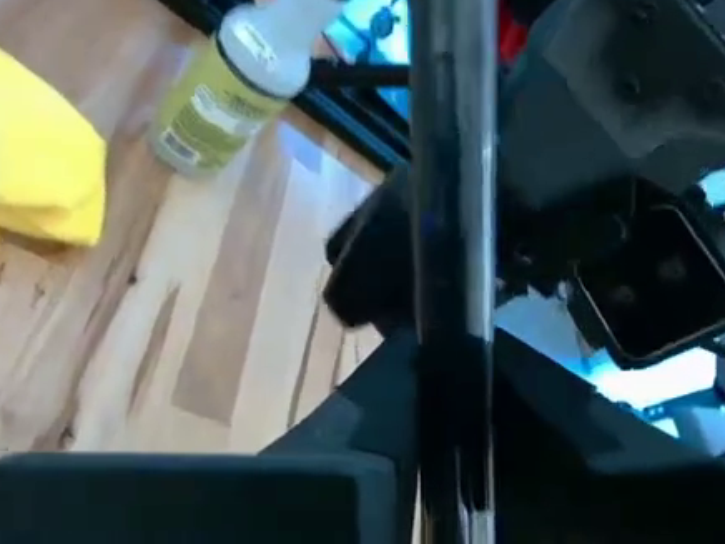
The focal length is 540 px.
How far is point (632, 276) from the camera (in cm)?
19.3
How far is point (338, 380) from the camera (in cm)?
43.8
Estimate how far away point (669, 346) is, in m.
0.189
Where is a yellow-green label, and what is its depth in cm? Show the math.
Position in the image: (217, 110)
Endpoints: (175, 86), (245, 142)
Size in pixels = √((245 − 175)² + (142 − 86)²) = 90 px
Physical size ≈ 6.1 cm
Depth = focal length × physical size ÷ size in pixels = 540 × 6.1 ÷ 90 = 36.6 cm
